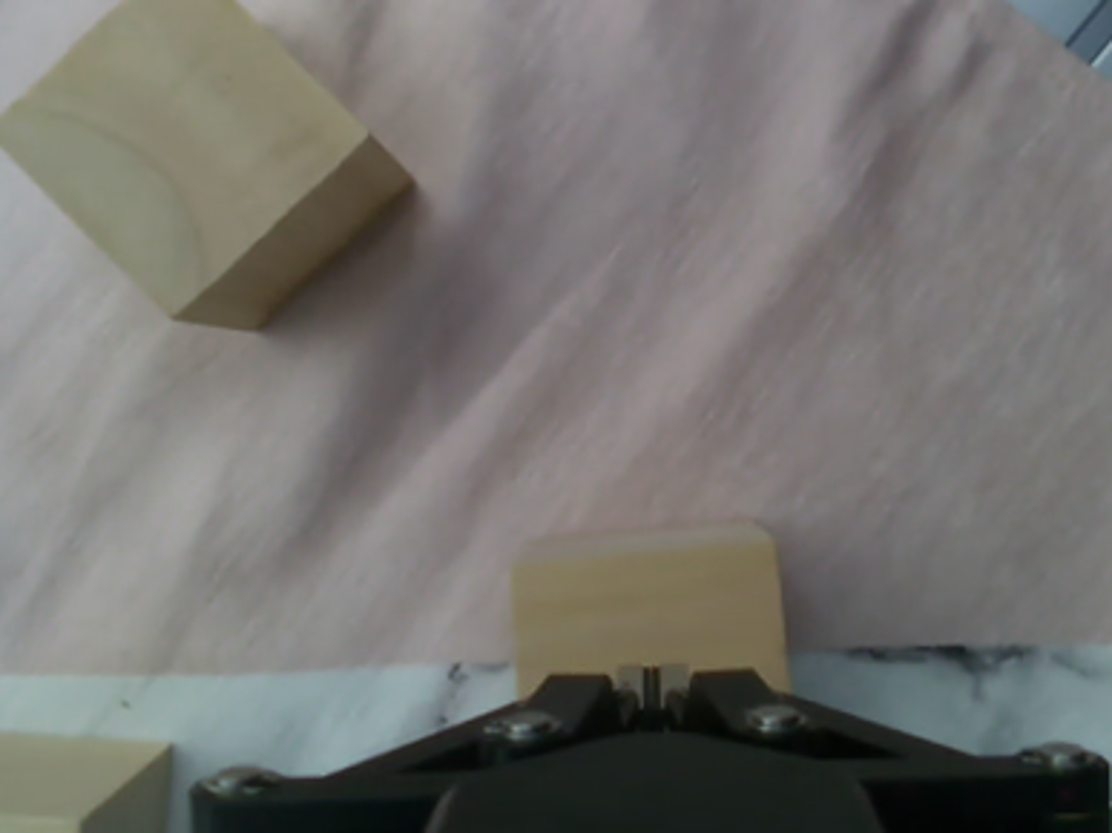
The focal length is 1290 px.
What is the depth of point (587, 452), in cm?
34.6
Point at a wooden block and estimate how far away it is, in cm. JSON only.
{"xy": [191, 145], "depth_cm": 28.6}
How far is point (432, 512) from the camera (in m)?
0.343
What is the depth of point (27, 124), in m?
0.284
